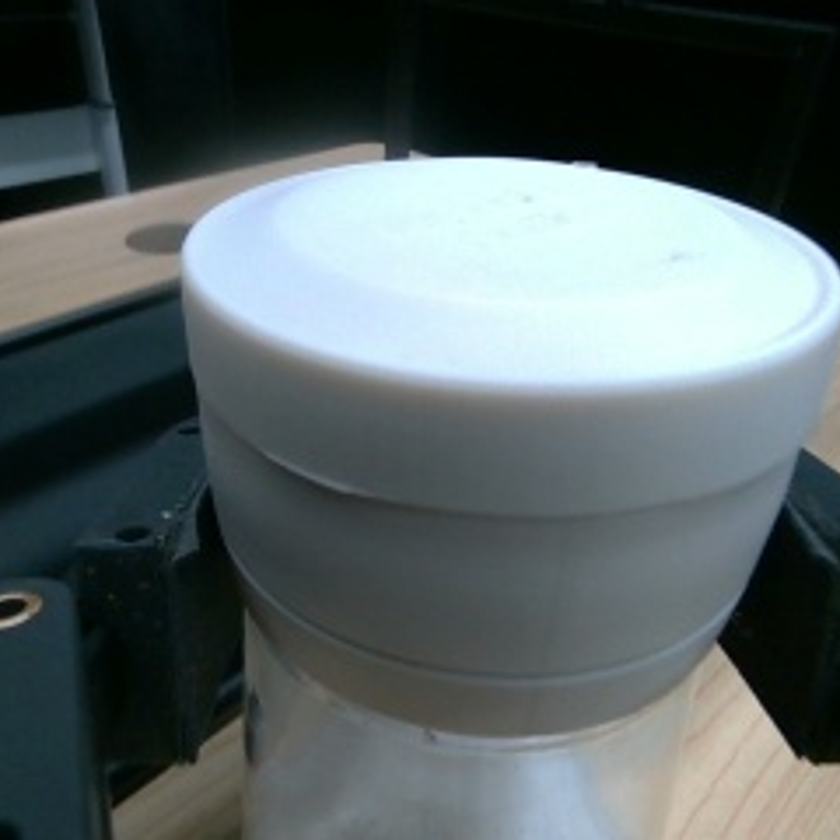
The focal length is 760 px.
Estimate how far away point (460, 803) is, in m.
0.069
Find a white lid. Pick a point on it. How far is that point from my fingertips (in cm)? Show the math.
Where the fingertips would meet: pixel (453, 471), depth: about 11.4 cm
White lid: pixel (488, 330), depth: about 5.5 cm
Forward = object depth - fingertip depth = 5.5 - 11.4 = -5.9 cm
Right of the fingertips: about -0.2 cm
Down from the fingertips: about -1.4 cm
Distance = sqrt(forward^2 + right^2 + down^2) = sqrt((-5.9)^2 + (-0.2)^2 + (-1.4)^2) = 6.1 cm
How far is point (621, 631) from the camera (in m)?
0.062
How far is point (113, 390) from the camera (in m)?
0.287
